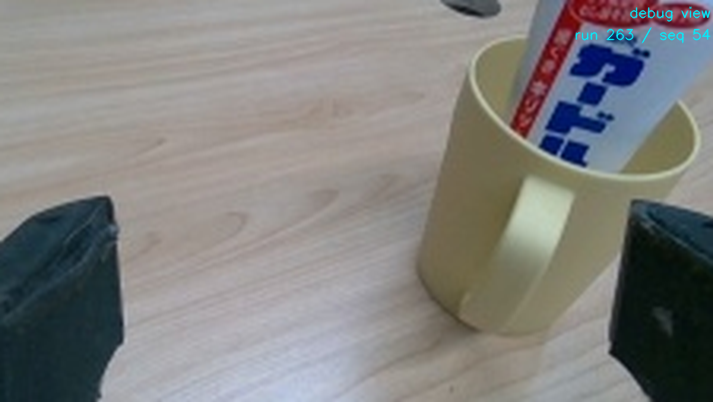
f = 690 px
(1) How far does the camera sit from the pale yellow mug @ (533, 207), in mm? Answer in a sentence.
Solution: I'd say 226 mm.
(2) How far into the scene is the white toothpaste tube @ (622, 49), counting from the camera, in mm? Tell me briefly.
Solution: Looks like 221 mm.
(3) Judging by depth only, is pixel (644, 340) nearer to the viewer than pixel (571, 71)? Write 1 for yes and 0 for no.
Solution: 1
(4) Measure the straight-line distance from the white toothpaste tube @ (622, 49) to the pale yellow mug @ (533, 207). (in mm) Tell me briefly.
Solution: Around 56 mm, point to point.
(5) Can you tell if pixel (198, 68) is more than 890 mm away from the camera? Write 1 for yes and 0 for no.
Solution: 0
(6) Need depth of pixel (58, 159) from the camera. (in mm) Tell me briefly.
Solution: 317 mm.
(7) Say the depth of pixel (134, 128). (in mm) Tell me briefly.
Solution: Around 344 mm.
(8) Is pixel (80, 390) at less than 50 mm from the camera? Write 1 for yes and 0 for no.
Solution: 0
